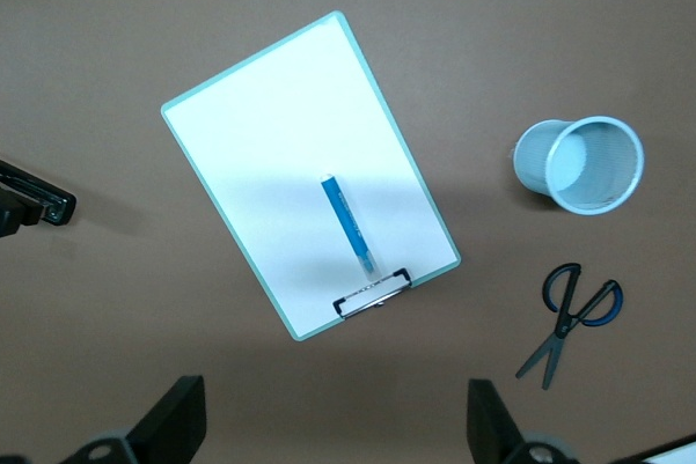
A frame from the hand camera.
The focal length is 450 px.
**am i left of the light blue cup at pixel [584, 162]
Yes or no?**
Yes

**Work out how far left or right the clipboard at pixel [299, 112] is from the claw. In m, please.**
Something like 0.062 m to the left.

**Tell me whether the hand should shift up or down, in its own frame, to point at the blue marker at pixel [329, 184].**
It's up.

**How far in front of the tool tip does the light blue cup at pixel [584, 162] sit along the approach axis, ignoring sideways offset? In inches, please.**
Roughly 13.3 in.

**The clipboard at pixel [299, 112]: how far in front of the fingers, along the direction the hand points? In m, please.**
Around 0.341 m forward.

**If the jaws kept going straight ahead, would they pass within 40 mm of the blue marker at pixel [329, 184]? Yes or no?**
No

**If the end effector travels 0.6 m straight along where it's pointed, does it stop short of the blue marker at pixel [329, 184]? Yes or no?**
No

